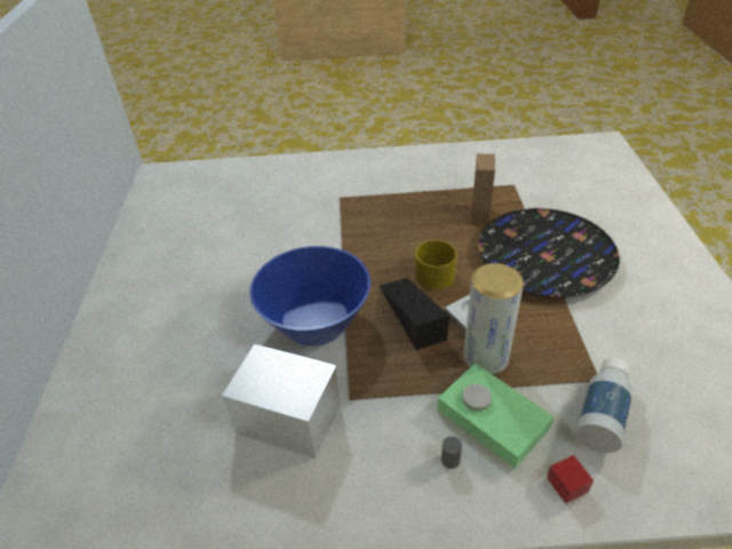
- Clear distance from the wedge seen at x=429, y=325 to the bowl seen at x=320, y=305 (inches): 1.8
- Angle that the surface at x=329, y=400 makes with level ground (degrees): 90
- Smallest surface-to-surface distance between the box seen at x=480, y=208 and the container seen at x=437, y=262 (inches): 4.1
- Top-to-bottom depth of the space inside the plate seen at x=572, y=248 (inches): 0.5
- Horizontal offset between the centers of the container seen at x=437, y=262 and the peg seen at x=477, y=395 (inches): 8.7
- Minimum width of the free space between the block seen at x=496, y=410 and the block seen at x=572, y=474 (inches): 1.1
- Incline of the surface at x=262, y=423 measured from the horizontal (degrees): 90
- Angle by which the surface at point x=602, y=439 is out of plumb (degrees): 0
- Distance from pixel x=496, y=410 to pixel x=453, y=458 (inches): 2.9
